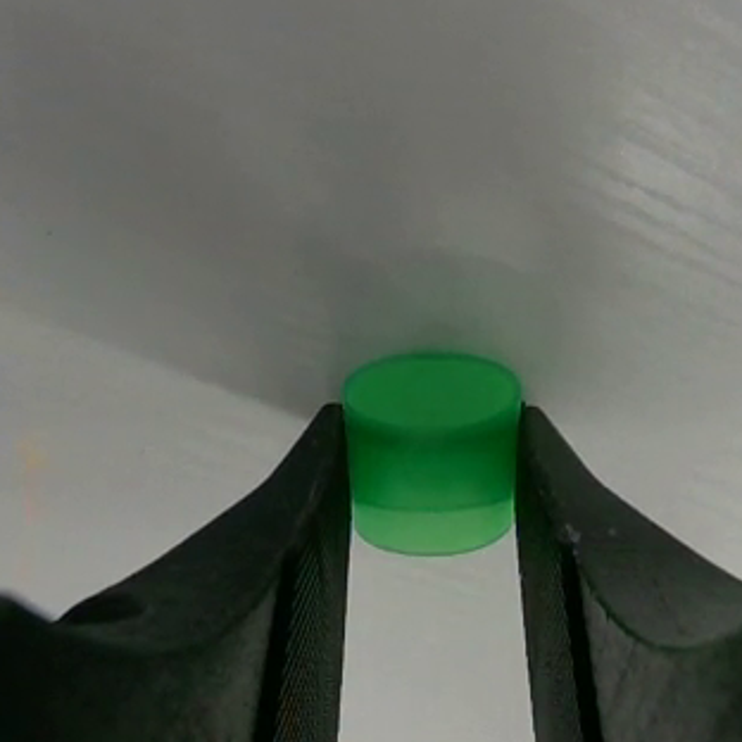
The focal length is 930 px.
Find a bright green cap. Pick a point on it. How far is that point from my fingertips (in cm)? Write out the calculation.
Where the fingertips would meet: pixel (432, 430), depth ≈ 14.9 cm
Bright green cap: pixel (434, 450), depth ≈ 13.2 cm
Forward = object depth − fingertip depth = 13.2 − 14.9 = -1.7 cm
Right of the fingertips ≈ 0.0 cm
Down from the fingertips ≈ 0.0 cm
Total distance = √(forward² + right² + down²) = √((-1.7)² + 0.0² + 0.0²) = 1.7 cm
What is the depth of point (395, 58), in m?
0.12
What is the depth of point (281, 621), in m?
0.07
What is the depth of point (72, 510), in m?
0.17
